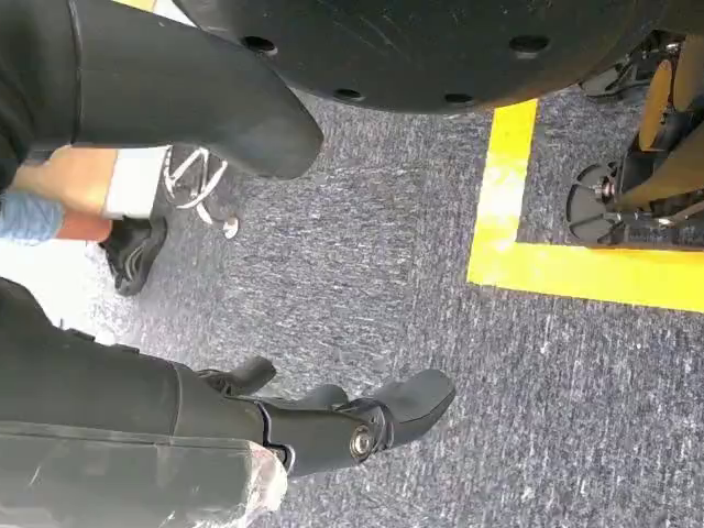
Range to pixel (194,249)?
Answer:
107.7 cm
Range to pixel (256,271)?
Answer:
91.8 cm
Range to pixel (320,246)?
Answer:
81.7 cm
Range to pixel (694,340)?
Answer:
46.3 cm
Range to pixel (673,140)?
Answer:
28.1 cm
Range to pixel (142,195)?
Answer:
122.1 cm
